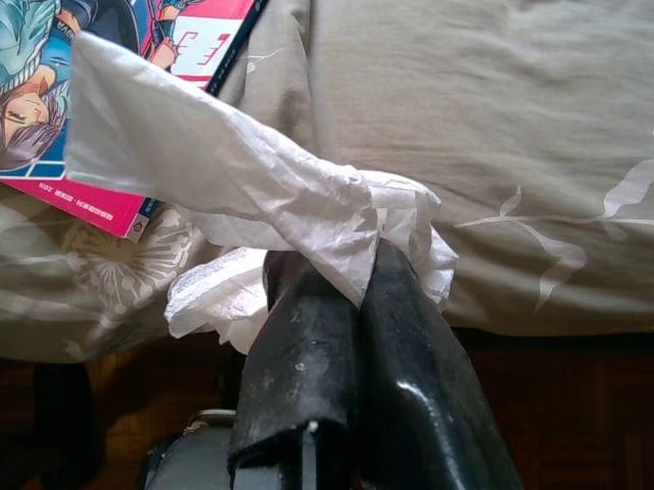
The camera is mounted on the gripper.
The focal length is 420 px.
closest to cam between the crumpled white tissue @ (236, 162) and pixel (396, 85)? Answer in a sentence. Of the crumpled white tissue @ (236, 162) and pixel (396, 85), the camera is closer to the crumpled white tissue @ (236, 162).
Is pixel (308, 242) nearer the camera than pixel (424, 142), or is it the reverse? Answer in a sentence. Of pixel (424, 142) and pixel (308, 242), the one nearer the lens is pixel (308, 242).
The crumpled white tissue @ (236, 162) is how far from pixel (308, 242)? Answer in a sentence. The distance separating pixel (308, 242) and the crumpled white tissue @ (236, 162) is roughly 0.017 m.
